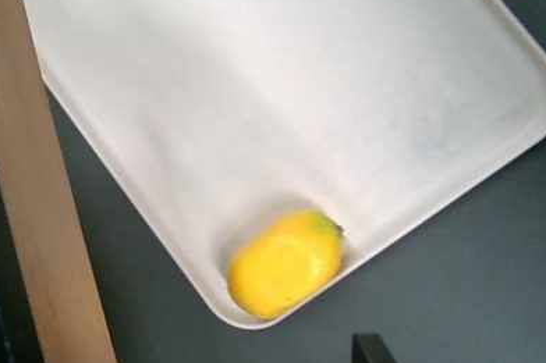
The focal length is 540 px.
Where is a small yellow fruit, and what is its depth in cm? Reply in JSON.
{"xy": [291, 259], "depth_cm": 32.4}
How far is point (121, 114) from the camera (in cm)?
38.9
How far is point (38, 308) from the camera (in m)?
0.18
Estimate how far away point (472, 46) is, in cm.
33.3
